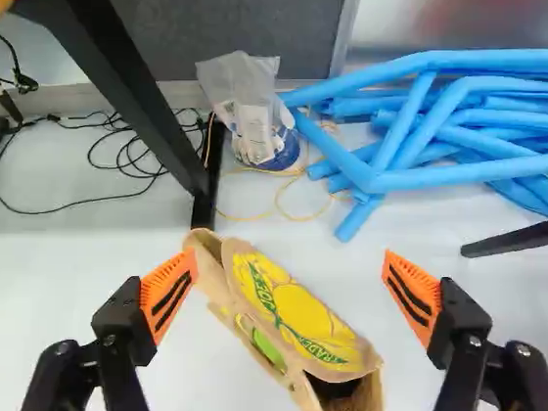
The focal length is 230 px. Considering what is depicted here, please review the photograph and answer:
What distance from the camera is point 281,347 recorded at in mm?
406

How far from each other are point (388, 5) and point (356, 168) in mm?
488

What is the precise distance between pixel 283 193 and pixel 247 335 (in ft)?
1.510

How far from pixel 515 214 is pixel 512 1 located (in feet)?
2.248

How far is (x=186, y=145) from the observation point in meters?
0.550

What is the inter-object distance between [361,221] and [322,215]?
13.8 centimetres

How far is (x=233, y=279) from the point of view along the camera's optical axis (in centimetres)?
46.7

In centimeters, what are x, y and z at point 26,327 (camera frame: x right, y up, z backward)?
(-72.3, -35.7, -70.3)

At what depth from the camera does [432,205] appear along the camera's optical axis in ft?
2.660

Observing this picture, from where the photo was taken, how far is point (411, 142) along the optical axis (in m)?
0.705

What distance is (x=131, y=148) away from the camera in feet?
3.094

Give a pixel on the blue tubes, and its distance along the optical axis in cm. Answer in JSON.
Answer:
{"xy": [485, 166], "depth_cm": 59.1}

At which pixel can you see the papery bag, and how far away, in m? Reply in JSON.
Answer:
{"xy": [304, 303], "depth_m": 0.604}

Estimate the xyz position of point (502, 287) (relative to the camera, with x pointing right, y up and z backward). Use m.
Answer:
(0.735, -0.263, -0.694)

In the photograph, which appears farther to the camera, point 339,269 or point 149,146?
point 339,269

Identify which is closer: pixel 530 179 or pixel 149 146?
pixel 149 146

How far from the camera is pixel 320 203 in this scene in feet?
2.718

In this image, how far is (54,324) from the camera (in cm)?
70.5

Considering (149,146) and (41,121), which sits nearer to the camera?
(149,146)
